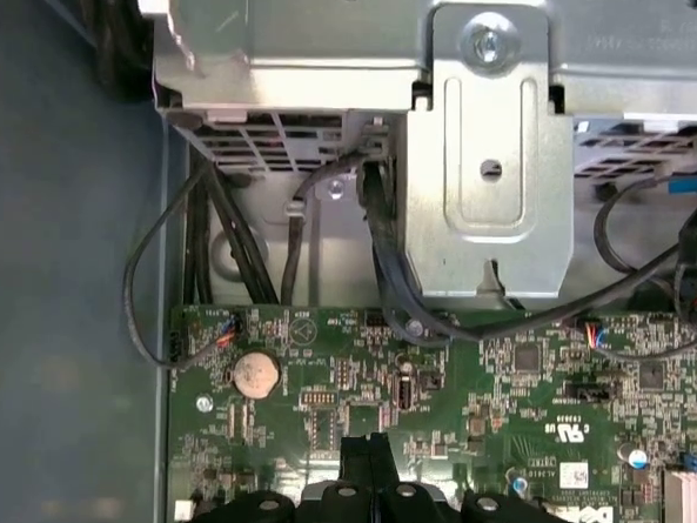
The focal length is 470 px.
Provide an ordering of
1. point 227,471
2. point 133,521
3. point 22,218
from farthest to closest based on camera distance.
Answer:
1. point 227,471
2. point 133,521
3. point 22,218

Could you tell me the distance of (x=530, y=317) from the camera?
0.679 ft

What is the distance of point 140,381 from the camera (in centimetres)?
18.5

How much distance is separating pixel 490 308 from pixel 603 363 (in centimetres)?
5.6

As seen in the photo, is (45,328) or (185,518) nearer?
(45,328)

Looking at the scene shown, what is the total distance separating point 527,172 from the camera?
0.436 ft

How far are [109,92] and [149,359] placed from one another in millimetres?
97

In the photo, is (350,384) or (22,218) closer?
(22,218)

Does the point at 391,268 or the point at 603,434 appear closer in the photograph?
the point at 391,268

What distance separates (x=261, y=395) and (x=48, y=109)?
0.444 feet

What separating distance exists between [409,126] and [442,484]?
16.1 cm

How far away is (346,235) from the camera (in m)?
0.23

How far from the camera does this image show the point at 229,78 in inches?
5.26

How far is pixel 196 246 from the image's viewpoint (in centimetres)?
22.5

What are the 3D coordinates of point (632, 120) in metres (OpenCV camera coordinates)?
(0.085, -0.042, 0.140)

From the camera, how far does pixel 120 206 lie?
0.17 m

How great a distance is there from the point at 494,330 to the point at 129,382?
150 mm

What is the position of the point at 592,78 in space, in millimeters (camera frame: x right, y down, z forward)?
(71, -54, 137)

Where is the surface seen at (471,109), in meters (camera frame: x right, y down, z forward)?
(0.035, -0.043, 0.133)

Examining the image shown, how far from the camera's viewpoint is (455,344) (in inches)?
8.40

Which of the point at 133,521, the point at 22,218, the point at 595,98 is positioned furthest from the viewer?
the point at 133,521

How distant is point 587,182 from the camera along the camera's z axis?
227mm

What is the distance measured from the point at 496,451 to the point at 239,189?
0.17m
